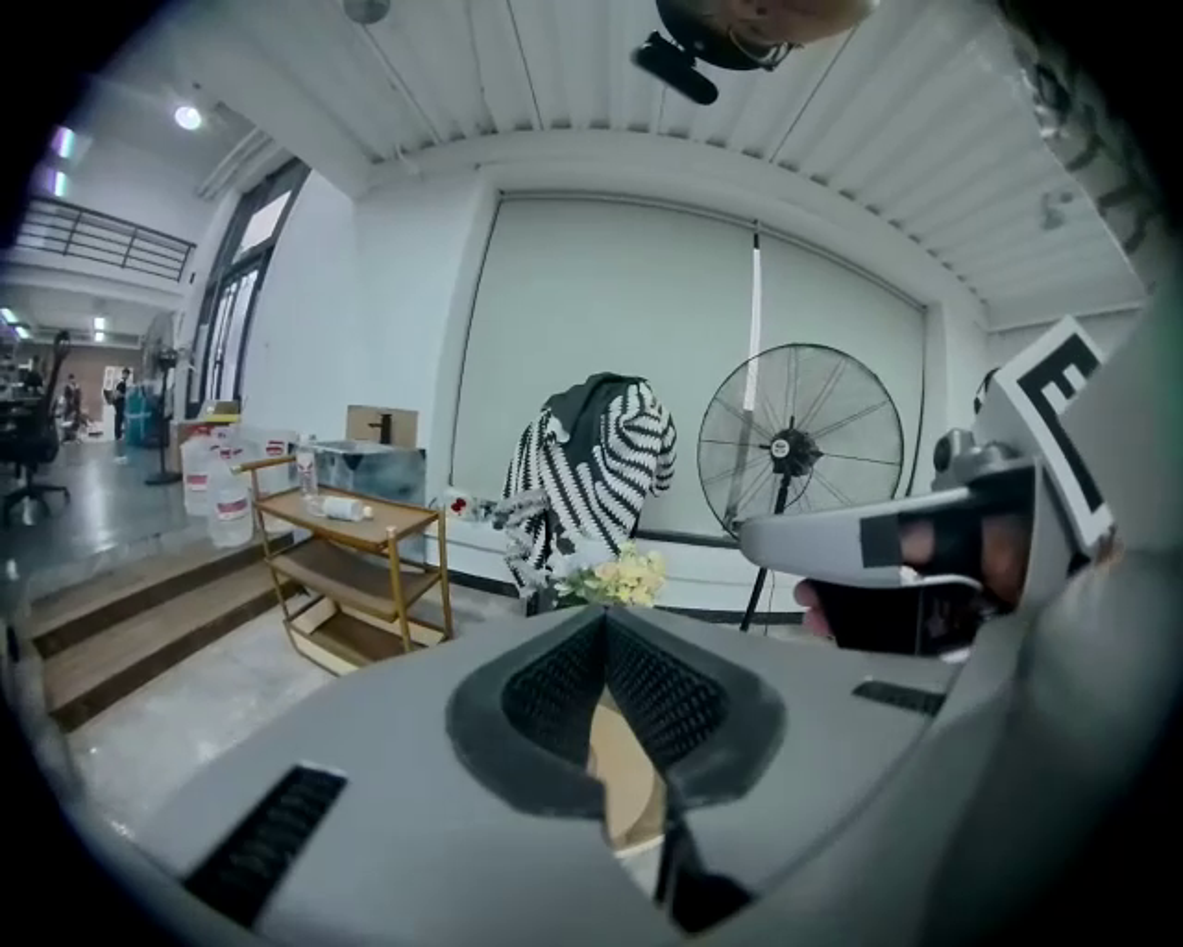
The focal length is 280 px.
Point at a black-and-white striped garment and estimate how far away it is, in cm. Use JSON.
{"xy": [597, 452], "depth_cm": 90.4}
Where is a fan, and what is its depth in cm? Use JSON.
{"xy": [803, 431], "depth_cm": 84.6}
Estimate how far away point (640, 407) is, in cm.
93.6
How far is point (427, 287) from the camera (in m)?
1.30
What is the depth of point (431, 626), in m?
0.89
